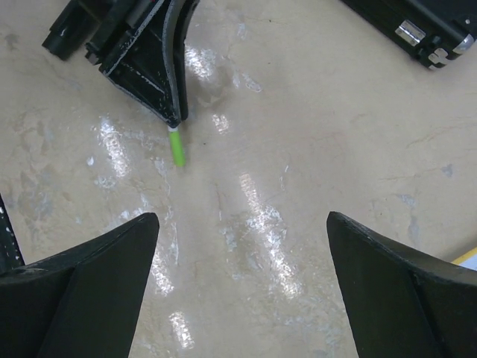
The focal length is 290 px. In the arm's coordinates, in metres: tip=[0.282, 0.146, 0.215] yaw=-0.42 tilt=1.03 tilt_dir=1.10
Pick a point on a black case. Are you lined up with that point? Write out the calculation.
Black case: pixel (436, 30)
Spot straight below the gripper: (230, 224)
Gap right in the picture ≈ 0.241 m
Gap up in the picture ≈ 0.227 m
Picture right, in the arm's axes = (cos(yaw), sin(yaw)) = (cos(-0.42), sin(-0.42)) = (0.913, -0.408)
Picture up, in the arm's axes = (-sin(yaw), cos(yaw)) = (0.408, 0.913)
Move = gap right × picture right + gap up × picture up = 0.241 × (0.913, -0.408) + 0.227 × (0.408, 0.913) = (0.313, 0.109) m
Goal = tip + move = (0.282, 0.146) + (0.313, 0.109) = (0.595, 0.255) m
Distance to move = √(0.313² + 0.109²) = 0.331 m
Lined up (within 0.02 m)? 0.331 ≥ 0.02, so no
